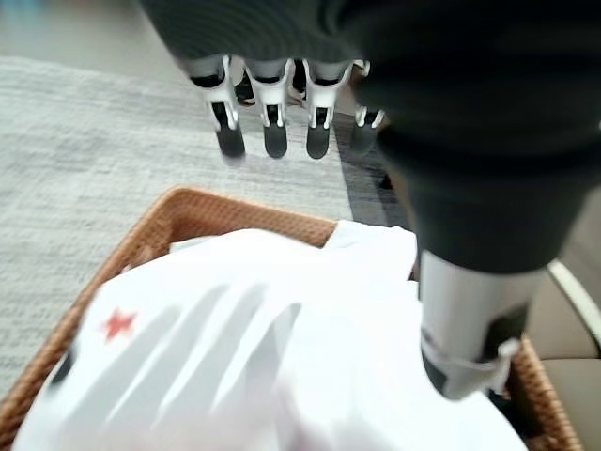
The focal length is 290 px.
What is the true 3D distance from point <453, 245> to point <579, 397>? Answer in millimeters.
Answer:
285 millimeters
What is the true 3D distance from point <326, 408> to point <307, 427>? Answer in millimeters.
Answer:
12 millimeters
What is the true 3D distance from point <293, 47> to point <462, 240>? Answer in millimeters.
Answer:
56 millimeters
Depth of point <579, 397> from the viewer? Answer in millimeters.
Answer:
236 millimeters
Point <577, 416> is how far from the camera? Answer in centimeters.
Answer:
22.5 centimeters
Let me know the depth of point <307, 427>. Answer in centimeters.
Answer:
14.2 centimeters
